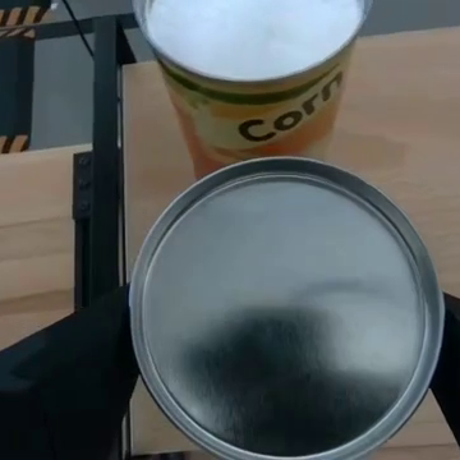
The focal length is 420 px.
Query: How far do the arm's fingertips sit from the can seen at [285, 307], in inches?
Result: 0.8 in.
